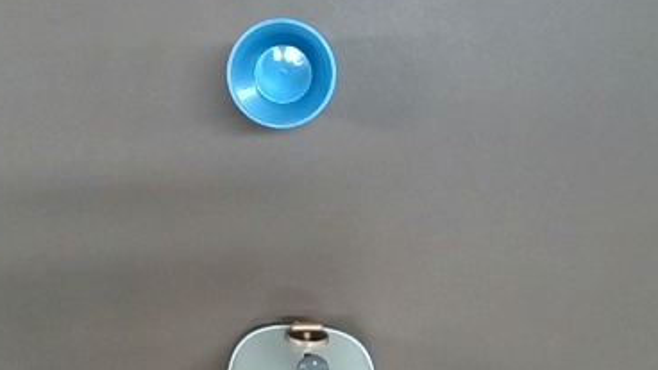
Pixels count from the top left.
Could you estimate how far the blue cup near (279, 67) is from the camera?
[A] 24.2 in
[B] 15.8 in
[A] 24.2 in
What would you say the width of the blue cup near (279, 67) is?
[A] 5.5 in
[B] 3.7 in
[B] 3.7 in
